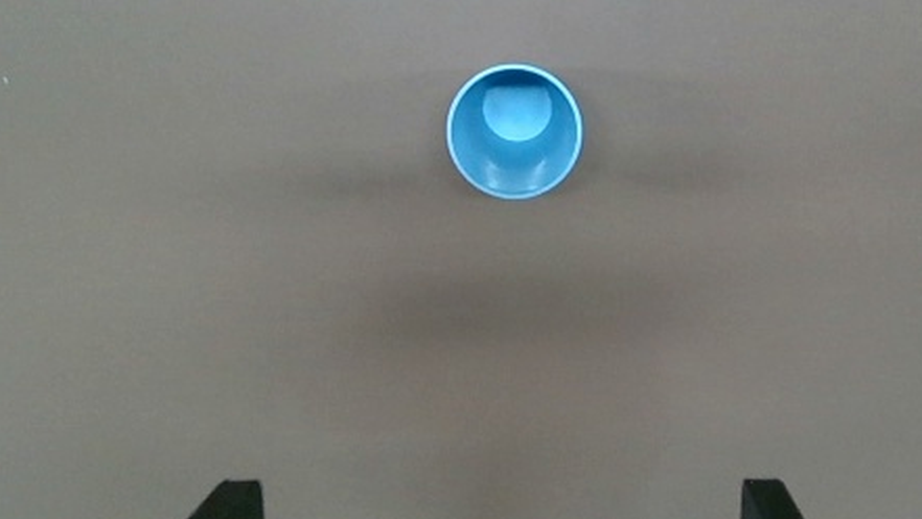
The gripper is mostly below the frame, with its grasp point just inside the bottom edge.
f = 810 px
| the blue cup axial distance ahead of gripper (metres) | 0.41 |
